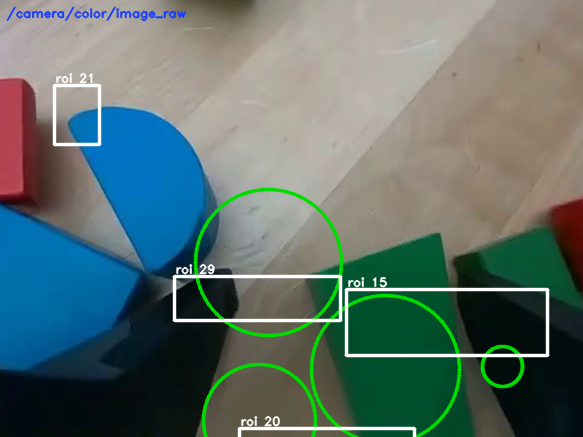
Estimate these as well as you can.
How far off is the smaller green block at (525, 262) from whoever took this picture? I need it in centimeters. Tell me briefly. 10 cm.
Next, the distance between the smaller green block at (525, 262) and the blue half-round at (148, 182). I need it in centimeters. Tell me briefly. Roughly 9 cm.
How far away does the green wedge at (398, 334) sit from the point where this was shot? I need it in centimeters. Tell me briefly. Somewhere near 9 cm.
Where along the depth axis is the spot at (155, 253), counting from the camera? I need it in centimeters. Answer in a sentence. That's 8 cm.
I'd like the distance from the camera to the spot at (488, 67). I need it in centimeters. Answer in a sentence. The depth is 13 cm.
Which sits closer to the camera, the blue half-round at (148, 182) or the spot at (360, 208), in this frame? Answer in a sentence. That would be the blue half-round at (148, 182).
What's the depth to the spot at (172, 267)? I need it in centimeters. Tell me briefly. Around 9 cm.
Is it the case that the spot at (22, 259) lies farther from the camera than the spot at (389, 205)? no
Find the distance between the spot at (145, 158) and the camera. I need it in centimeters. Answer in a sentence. The camera is 8 cm from the spot at (145, 158).
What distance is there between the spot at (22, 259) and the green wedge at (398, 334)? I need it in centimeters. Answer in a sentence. My estimate is 8 cm.
